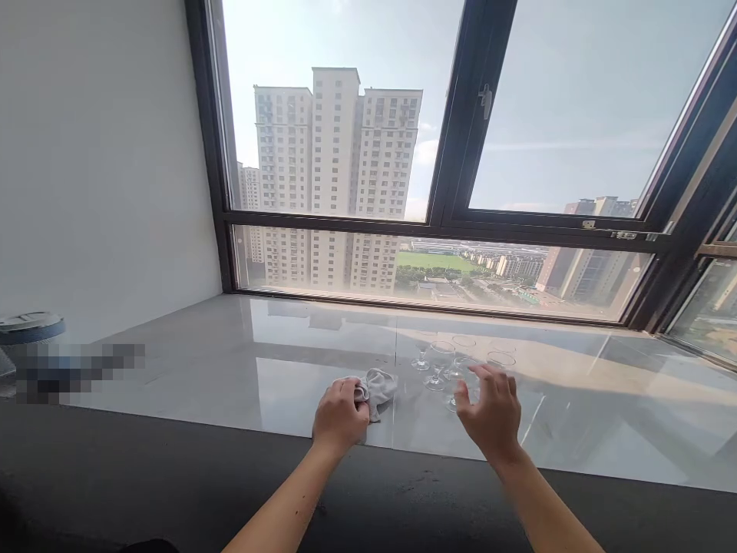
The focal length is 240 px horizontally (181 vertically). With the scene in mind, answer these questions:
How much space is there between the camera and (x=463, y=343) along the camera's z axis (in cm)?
54.4

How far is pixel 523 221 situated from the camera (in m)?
0.99

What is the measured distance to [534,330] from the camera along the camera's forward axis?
2.823ft

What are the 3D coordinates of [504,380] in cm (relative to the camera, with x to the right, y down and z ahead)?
(20.7, 21.0, 35.5)

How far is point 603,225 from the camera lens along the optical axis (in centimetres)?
86.5

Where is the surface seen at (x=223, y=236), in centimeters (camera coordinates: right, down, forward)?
(-61.2, -22.6, 102.8)

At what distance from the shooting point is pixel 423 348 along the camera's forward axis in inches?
23.70

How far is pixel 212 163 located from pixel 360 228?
63.4cm

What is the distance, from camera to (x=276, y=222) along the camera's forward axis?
1093mm

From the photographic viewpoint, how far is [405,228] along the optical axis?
1.02 m

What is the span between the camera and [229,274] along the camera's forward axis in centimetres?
110.9

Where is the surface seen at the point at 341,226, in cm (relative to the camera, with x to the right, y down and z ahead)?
(-12.7, -30.9, 111.5)

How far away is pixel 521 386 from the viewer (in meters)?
0.56

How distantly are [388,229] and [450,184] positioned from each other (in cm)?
34.5
